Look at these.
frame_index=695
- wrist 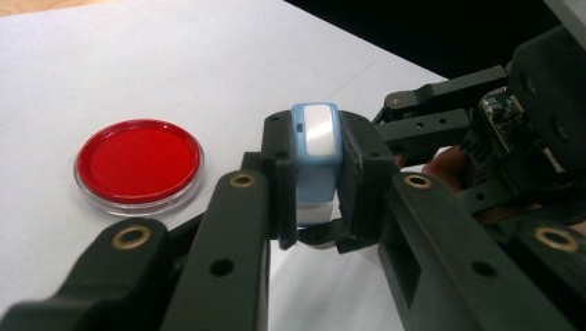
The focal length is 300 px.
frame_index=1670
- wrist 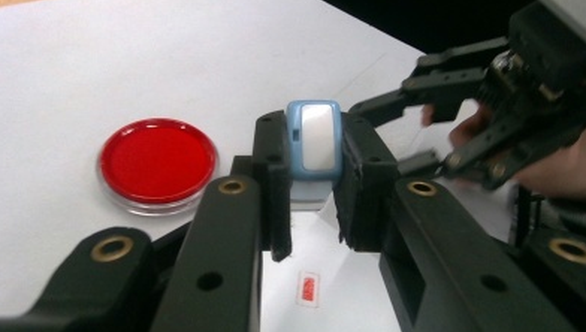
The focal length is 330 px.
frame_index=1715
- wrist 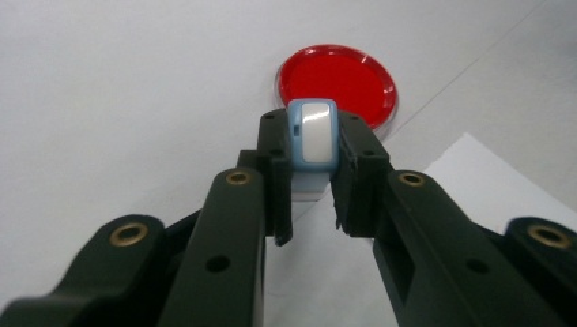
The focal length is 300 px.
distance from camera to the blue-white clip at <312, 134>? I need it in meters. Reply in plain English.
The camera is 0.101 m from the blue-white clip at <312, 134>.
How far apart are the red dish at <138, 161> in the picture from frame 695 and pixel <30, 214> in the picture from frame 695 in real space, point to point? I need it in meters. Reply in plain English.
0.064 m
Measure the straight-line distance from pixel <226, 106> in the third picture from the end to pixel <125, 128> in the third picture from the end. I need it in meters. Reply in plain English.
About 0.094 m, straight-line.
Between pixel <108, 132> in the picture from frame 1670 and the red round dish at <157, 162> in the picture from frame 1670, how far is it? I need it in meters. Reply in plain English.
I'd say 0.057 m.
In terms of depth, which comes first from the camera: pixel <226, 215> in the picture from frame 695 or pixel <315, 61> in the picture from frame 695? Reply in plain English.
Pixel <226, 215> in the picture from frame 695 is closer to the camera.
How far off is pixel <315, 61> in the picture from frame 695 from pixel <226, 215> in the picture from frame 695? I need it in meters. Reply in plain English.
Somewhere around 0.357 m.
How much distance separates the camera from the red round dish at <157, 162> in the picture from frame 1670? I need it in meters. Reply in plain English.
Looks like 0.219 m.
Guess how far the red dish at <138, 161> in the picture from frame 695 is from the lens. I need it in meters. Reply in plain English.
Somewhere near 0.200 m.
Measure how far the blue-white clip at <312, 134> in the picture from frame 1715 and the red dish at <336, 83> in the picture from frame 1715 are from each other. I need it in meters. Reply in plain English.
0.101 m
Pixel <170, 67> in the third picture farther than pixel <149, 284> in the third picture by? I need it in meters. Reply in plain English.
It's 0.147 m farther away.
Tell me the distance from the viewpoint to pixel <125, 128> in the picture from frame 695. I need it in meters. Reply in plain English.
0.215 m, roughly.
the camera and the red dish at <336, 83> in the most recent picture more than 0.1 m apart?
Yes
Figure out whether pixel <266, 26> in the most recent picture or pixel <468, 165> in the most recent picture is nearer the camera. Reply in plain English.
Pixel <468, 165> in the most recent picture is closer.
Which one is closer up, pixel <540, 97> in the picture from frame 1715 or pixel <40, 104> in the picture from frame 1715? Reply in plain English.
Going with pixel <40, 104> in the picture from frame 1715.
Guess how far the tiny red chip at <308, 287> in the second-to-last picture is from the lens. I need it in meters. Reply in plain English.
Roughly 0.201 m from the viewpoint.
